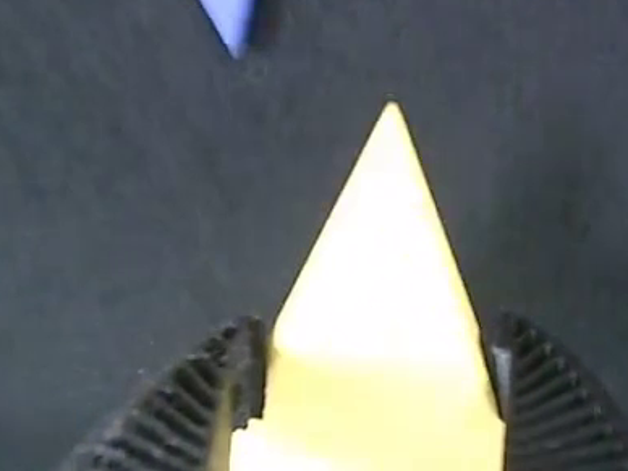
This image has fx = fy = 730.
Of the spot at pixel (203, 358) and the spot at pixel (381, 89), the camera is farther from the spot at pixel (381, 89).
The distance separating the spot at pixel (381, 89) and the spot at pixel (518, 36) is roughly 3.1 centimetres.
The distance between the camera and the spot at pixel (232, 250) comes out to 17.9 centimetres.
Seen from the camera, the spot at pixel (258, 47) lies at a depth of 15.7 centimetres.
